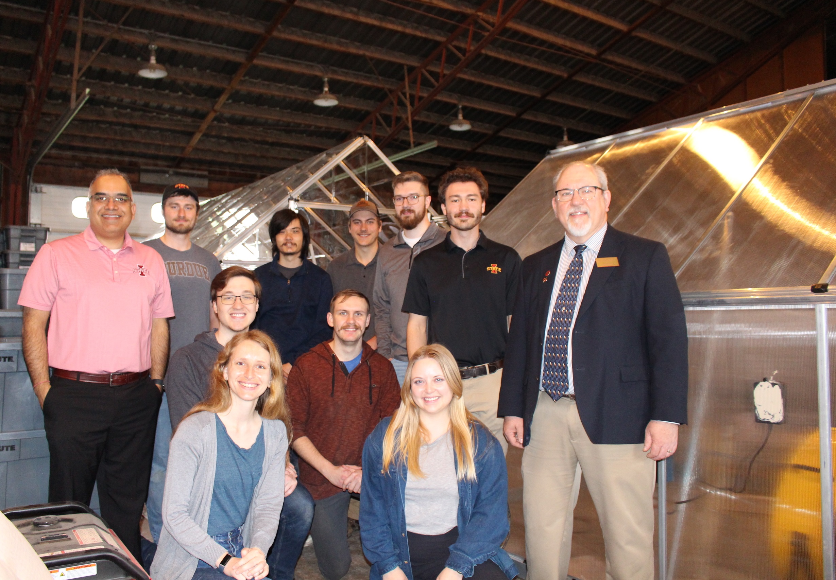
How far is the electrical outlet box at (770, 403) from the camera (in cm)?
269.3
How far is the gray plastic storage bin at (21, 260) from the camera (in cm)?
581.6
